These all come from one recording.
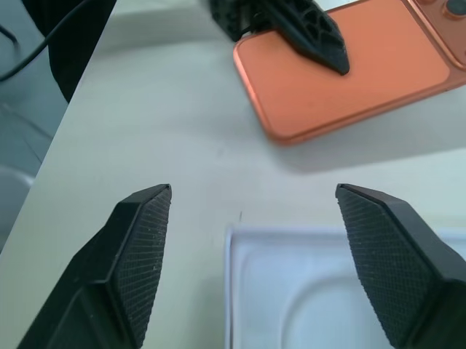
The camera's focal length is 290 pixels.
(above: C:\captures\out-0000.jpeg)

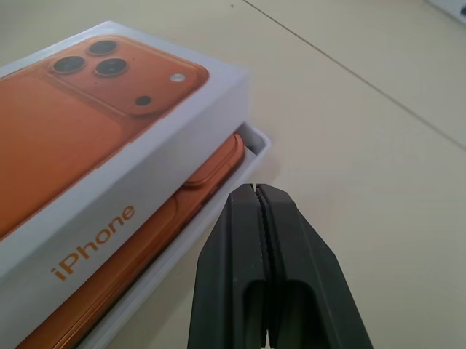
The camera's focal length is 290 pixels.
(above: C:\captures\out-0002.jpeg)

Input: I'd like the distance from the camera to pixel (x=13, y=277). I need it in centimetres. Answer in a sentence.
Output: The camera is 7.7 centimetres from pixel (x=13, y=277).
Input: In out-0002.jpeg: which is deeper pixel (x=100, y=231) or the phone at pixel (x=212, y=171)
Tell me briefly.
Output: Farther: the phone at pixel (x=212, y=171)
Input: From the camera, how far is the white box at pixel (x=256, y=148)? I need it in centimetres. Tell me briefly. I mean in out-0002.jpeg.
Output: Somewhere near 16.0 centimetres.
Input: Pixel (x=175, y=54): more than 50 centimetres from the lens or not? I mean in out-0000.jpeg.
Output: No
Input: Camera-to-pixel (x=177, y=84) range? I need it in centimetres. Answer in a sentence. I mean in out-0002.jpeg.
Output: That's 12.7 centimetres.
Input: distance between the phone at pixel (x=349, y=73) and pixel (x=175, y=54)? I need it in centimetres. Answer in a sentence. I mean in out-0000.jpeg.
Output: My estimate is 15.2 centimetres.
